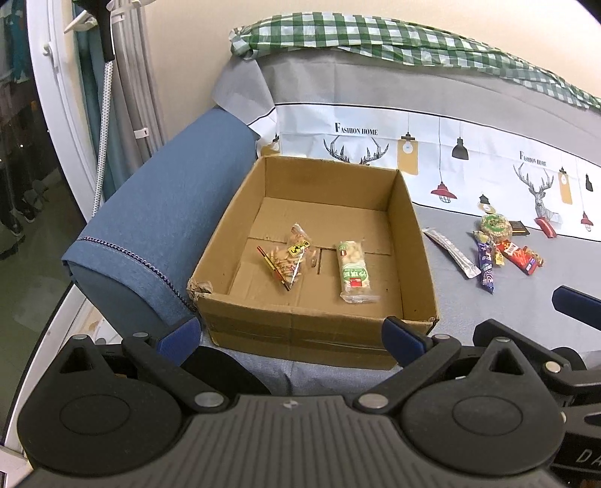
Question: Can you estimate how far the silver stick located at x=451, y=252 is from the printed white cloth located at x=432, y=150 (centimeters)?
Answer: My estimate is 34.4 cm.

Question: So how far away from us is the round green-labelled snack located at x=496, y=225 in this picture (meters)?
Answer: Maybe 0.515 m.

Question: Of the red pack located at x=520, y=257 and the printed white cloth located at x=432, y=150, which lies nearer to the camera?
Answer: The red pack is the nearer one.

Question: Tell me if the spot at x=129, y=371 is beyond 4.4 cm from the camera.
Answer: yes

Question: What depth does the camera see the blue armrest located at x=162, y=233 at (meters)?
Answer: It's roughly 0.335 m from the lens.

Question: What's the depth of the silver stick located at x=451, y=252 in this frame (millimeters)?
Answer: 486 mm or so.

